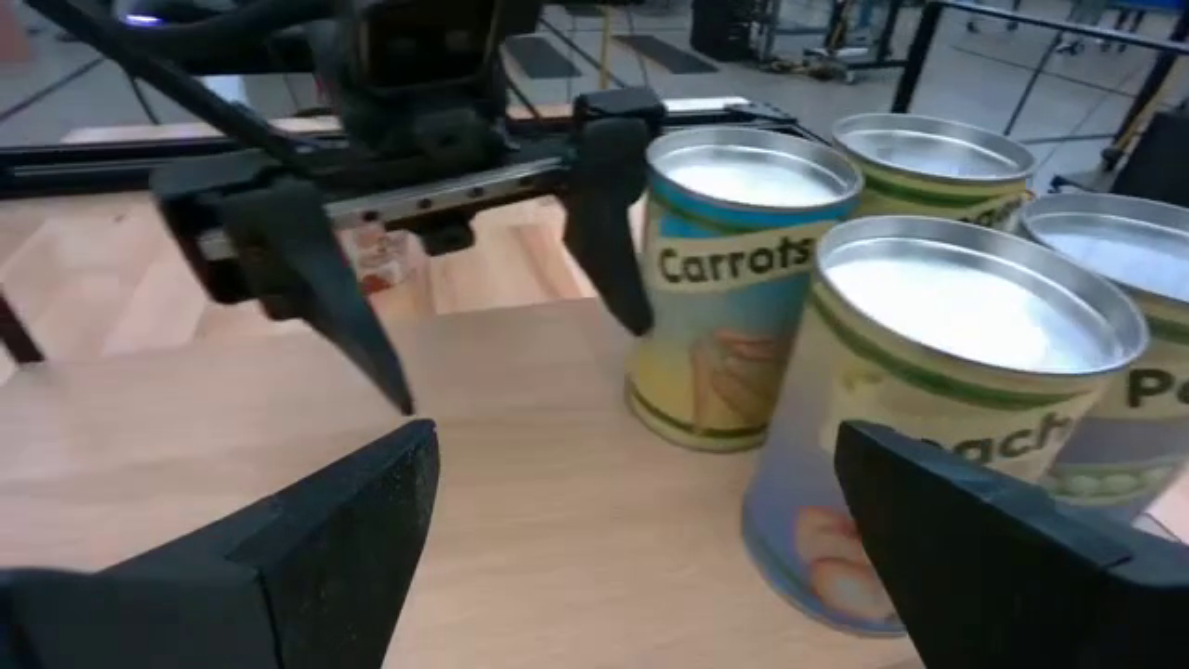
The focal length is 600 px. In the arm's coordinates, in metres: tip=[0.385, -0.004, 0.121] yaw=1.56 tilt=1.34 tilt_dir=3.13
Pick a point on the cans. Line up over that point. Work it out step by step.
Cans: pixel (948, 389)
Going straight down, the gripper lands: below the picture
Offset right in the picture ≈ 0.057 m
Offset up in the picture ≈ 0.009 m
Picture right, in the arm's axes = (cos(yaw), sin(yaw)) = (cos(1.56), sin(1.56)) = (0.011, 1.000)
Picture up, in the arm's axes = (-sin(yaw), cos(yaw)) = (-1.000, 0.011)
Move = offset right × picture right + offset up × picture up = 0.057 × (0.011, 1.000) + 0.009 × (-1.000, 0.011) = (-0.008, 0.057) m
Target = tip + move = (0.385, -0.004) + (-0.008, 0.057) = (0.377, 0.053) m
Length of the move = √((-0.008)² + 0.057²) = 0.058 m
Lined up before moving (within 0.02 m)? 0.058 ≥ 0.02, so no
